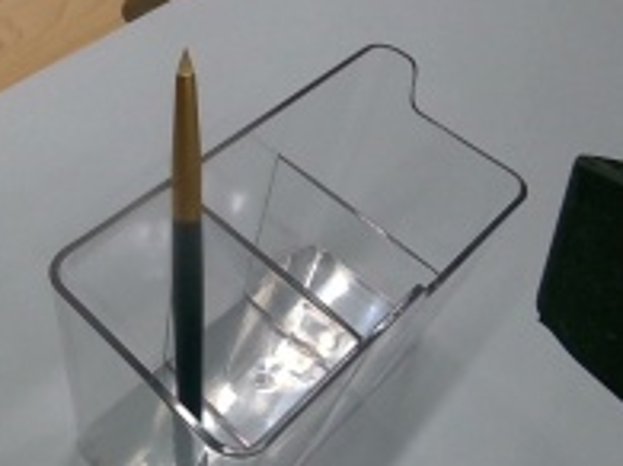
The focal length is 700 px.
**In terms of distance from the camera, does the surface at x=11, y=33 exceed the pen seen at x=183, y=228? Return a boolean.**
true

**Judging from the image, how far is the surface at x=158, y=164 from the pen seen at x=183, y=228? No need to be exact.**
around 15 cm

**Give me the depth of the surface at x=142, y=225. No need to be exact.**
around 17 cm

**camera distance: the surface at x=576, y=464 less than the surface at x=158, y=164? Return a boolean.**
true

**Which object lies further away from the lens, the surface at x=404, y=288 or the surface at x=423, y=237?**
the surface at x=423, y=237

**What's the camera's distance to the surface at x=388, y=7? No need to be exact.**
around 41 cm

**How far is the surface at x=11, y=33 from the surface at x=423, y=237? No need to be exact.**
around 27 cm

**Find the real distance, not the image one, between the surface at x=388, y=7 and the surface at x=142, y=225. No need to be exact.**
around 29 cm

